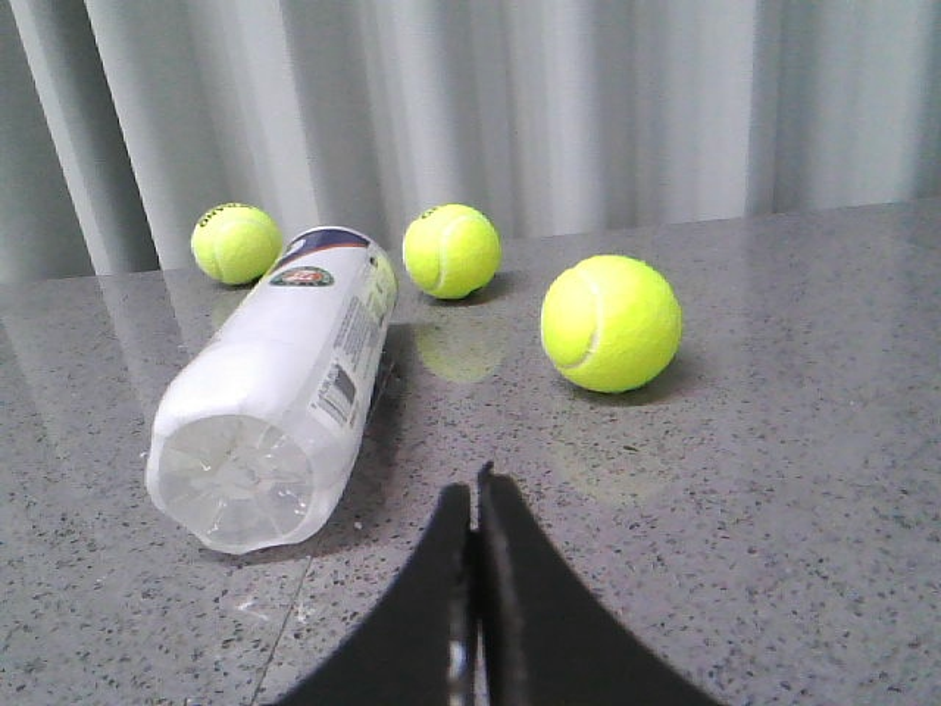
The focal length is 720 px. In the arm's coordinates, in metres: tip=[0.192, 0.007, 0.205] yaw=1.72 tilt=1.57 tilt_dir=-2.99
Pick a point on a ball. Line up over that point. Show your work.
Ball: at (610, 322)
Where the gripper would land: below the picture
Error right in the picture ≈ 0.057 m
Error up in the picture ≈ 0.209 m
Picture right, in the arm's axes = (cos(yaw), sin(yaw)) = (cos(1.72), sin(1.72)) = (-0.149, 0.989)
Picture up, in the arm's axes = (-sin(yaw), cos(yaw)) = (-0.989, -0.149)
Move = error right × picture right + error up × picture up = 0.057 × (-0.149, 0.989) + 0.209 × (-0.989, -0.149) = (-0.215, 0.025) m
Goal = tip + move = (0.192, 0.007) + (-0.215, 0.025) = (-0.023, 0.032) m
Length of the move = √((-0.215)² + 0.025²) = 0.216 m
Lined up already (within 0.02 m)? 0.216 ≥ 0.02, so no
